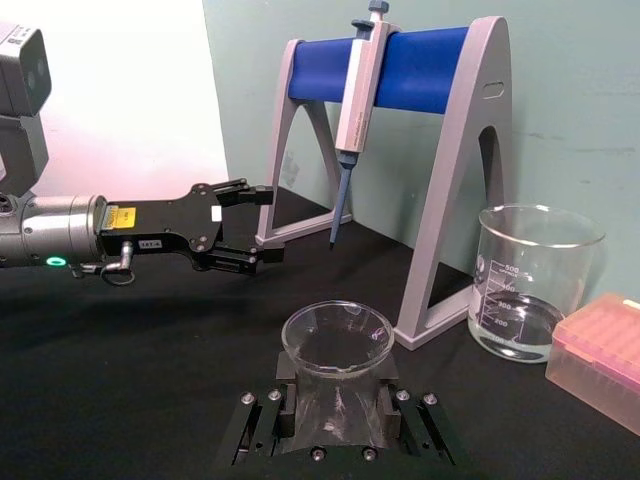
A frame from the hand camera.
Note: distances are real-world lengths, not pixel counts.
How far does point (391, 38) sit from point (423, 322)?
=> about 0.267 metres
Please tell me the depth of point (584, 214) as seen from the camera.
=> about 0.355 metres
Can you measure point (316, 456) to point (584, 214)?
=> about 0.355 metres
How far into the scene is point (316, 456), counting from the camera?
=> about 0.111 metres
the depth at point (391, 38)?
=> about 0.367 metres
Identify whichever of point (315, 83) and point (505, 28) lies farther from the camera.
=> point (315, 83)
